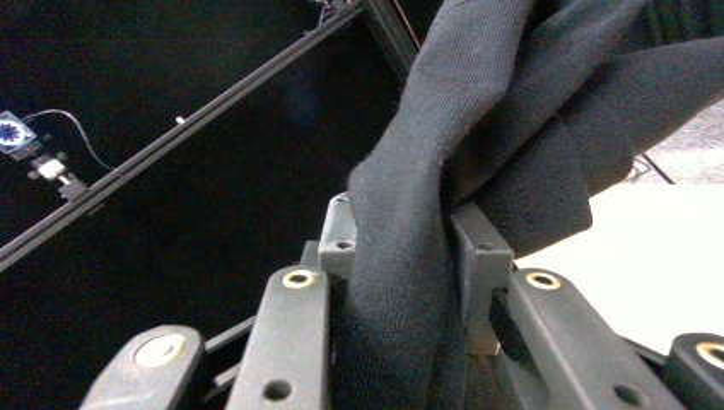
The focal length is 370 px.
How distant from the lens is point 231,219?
3.709ft

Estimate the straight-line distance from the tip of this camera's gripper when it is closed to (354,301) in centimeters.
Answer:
4.3

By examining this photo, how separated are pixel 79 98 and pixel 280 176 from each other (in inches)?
21.94

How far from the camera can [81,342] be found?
0.954 m

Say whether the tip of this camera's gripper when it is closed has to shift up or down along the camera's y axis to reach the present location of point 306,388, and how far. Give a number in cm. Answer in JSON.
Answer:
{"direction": "down", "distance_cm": 1.7}

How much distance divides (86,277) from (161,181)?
0.303 m

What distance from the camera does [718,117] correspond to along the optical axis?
136.2 cm

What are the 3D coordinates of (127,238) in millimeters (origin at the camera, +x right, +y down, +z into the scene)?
(-625, 90, 985)

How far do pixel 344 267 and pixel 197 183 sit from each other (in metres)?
1.098

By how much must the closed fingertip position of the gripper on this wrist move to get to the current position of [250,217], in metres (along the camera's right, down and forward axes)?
(-0.357, 0.035, 1.050)

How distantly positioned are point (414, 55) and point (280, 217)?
755 mm

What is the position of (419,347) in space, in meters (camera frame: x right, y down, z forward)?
(0.011, 0.027, 0.069)

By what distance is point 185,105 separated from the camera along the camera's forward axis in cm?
104.8

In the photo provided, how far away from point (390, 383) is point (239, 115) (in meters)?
1.158

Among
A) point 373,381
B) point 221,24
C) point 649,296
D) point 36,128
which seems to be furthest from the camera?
point 221,24

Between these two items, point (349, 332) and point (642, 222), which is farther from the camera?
point (642, 222)

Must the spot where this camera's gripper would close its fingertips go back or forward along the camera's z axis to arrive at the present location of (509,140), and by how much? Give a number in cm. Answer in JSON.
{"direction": "back", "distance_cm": 2.1}

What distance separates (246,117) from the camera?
1132 millimetres

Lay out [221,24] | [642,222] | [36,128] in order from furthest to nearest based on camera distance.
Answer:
[221,24] > [36,128] > [642,222]

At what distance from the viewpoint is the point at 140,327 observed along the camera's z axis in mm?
1020

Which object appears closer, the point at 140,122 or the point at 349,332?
the point at 349,332

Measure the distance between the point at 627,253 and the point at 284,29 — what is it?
1.165 metres

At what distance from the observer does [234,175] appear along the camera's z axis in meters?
1.127

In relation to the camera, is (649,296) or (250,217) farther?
(250,217)

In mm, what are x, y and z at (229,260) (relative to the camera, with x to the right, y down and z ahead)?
(-403, 171, 1135)

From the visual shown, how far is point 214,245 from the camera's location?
43.67 inches

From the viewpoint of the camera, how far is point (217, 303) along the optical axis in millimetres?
1116
